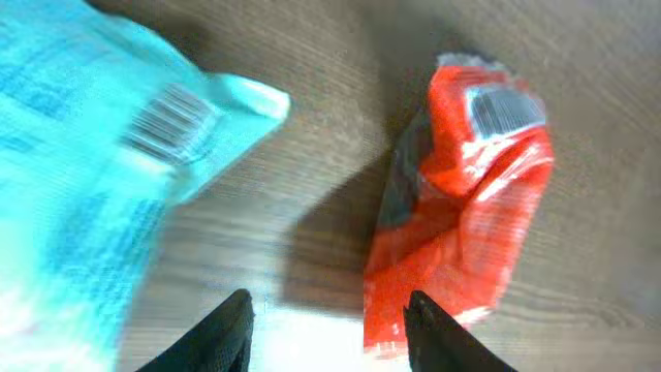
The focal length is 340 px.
In this photo, of the point at (x=402, y=79) and the point at (x=221, y=91), the one closer to the camera is the point at (x=221, y=91).
The distance from the point at (x=241, y=161) to the point at (x=363, y=296) is 9.5 cm.
Comparing how far the point at (x=363, y=296) and the point at (x=180, y=234) are from the camera, the nearer is the point at (x=180, y=234).
In the depth comparison of the point at (x=241, y=161) and the point at (x=591, y=37), the closer one is the point at (x=241, y=161).
The actual distance between the point at (x=221, y=91) and the point at (x=180, y=234) is close to 6.1 cm.
The point at (x=191, y=265) appears at a camera distance of 13.1 cm.
The distance of the point at (x=191, y=265) from the point at (x=591, y=37) is about 27.9 cm.
